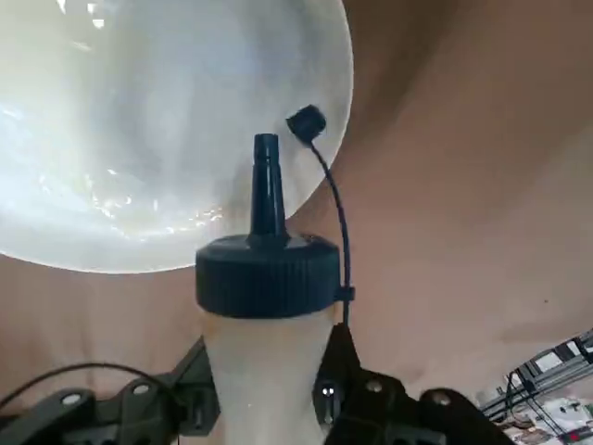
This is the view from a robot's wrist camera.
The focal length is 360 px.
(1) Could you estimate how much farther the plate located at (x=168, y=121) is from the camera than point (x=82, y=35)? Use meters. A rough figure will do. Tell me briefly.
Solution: Around 0.03 m, I think.
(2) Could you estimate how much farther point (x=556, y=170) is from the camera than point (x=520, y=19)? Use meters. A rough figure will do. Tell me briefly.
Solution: Around 0.10 m, I think.
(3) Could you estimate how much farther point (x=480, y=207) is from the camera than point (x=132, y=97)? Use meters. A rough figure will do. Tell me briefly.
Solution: Around 0.13 m, I think.
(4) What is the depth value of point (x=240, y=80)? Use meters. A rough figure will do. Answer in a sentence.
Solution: I'd say 0.16 m.
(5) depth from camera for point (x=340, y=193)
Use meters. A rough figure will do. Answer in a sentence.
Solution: Point (x=340, y=193) sits about 0.22 m away.
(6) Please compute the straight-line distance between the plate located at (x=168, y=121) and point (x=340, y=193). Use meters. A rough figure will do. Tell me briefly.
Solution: approx 0.11 m
